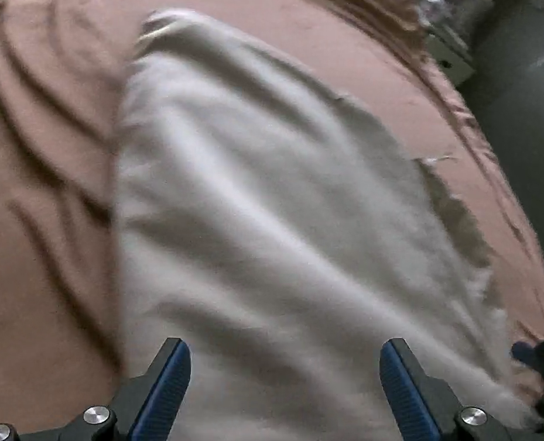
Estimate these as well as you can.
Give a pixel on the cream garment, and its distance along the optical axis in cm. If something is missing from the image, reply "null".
(279, 252), 18.5 centimeters
